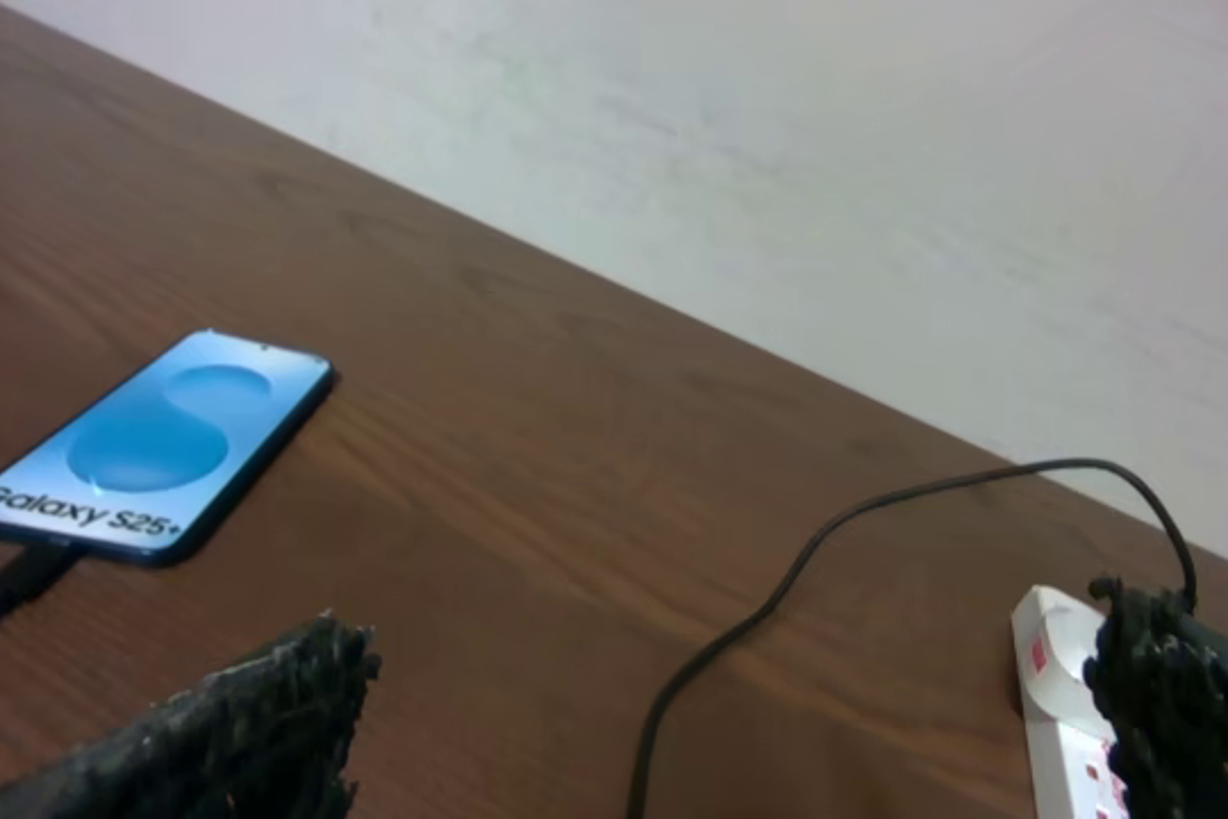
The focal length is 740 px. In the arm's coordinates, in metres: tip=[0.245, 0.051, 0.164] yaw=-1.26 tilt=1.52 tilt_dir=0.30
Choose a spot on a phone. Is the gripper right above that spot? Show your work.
Phone: pixel (126, 487)
Spot straight below the gripper: below the picture
Error right in the picture ≈ -0.193 m
Error up in the picture ≈ 0.170 m
Picture right, in the arm's axes = (cos(yaw), sin(yaw)) = (cos(-1.26), sin(-1.26)) = (0.306, -0.952)
Picture up, in the arm's axes = (-sin(yaw), cos(yaw)) = (0.952, 0.306)
Move = error right × picture right + error up × picture up = -0.193 × (0.306, -0.952) + 0.170 × (0.952, 0.306) = (0.103, 0.236) m
New position = tip + move = (0.245, 0.051) + (0.103, 0.236) = (0.348, 0.287) m
Length of the move = √(0.103² + 0.236²) = 0.257 m
Lined up (within 0.02 m)? 0.257 ≥ 0.02, so no
